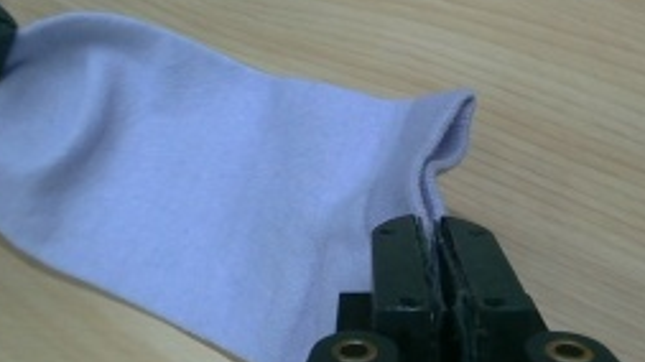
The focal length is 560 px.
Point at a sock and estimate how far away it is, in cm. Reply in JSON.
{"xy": [189, 177], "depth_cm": 17.4}
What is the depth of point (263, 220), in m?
0.164
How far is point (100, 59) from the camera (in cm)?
17.8
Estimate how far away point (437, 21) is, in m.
0.212
